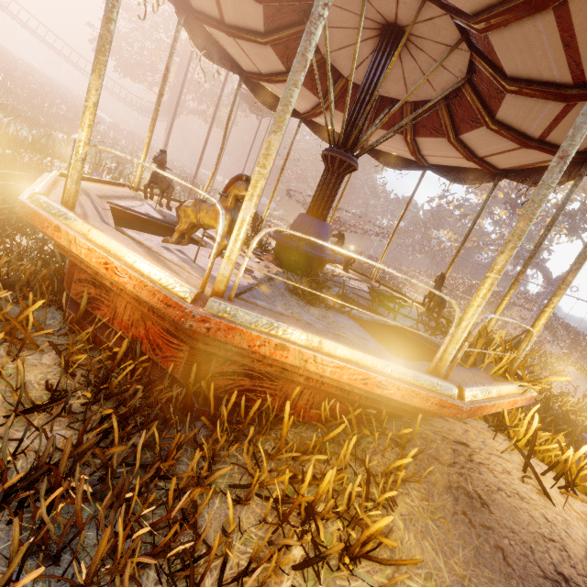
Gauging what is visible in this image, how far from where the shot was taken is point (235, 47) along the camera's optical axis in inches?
231

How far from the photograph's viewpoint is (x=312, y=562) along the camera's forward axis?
148 cm

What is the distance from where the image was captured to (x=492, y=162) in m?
6.09

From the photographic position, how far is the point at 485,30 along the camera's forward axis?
10.3 ft

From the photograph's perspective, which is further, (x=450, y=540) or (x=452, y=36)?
(x=452, y=36)

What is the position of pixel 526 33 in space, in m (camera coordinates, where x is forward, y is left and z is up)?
(3.02, -2.39, 2.68)

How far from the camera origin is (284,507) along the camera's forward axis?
1.98 meters

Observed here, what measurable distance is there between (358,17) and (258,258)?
416 centimetres

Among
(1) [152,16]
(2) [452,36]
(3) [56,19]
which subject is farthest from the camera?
(3) [56,19]

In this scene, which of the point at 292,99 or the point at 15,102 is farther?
the point at 15,102

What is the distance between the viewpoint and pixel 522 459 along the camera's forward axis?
2.72 metres

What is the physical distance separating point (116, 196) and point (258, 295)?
3.74 meters

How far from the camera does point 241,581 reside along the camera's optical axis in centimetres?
142

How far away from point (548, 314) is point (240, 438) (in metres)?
3.71

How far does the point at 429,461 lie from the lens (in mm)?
2385

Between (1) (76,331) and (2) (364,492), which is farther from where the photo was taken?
(1) (76,331)

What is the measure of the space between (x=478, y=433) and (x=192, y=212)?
361 centimetres

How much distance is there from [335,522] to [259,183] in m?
2.29

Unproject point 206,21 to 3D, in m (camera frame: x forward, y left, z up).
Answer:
(5.28, 1.56, 4.89)

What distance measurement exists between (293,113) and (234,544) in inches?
366

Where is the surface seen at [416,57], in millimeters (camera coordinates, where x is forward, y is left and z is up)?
(5012, -2106, 4033)

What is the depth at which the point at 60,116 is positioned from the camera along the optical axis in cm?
2548

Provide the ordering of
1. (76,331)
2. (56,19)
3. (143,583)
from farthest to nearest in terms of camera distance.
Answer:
1. (56,19)
2. (76,331)
3. (143,583)
